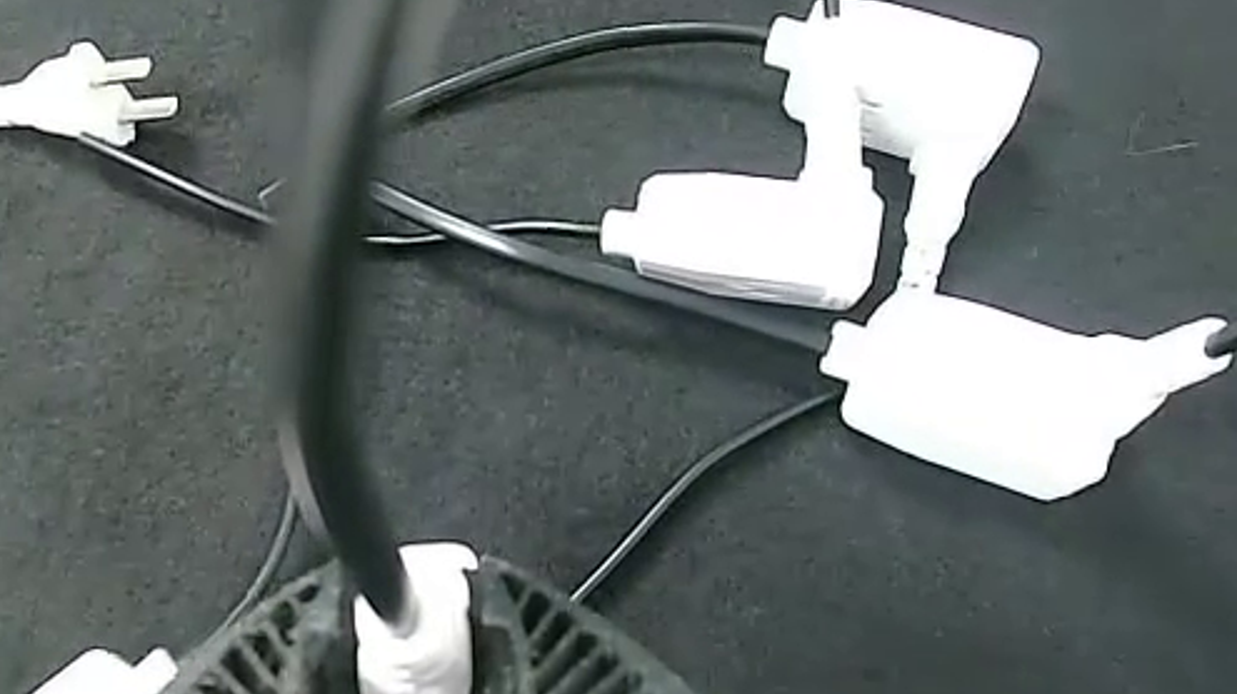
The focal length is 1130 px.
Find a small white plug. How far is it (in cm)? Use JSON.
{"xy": [413, 667], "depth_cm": 12.5}
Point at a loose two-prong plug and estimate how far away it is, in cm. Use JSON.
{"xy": [61, 101], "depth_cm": 26.9}
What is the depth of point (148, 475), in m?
0.245
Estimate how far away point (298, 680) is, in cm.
11.2
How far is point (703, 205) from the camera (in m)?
0.236
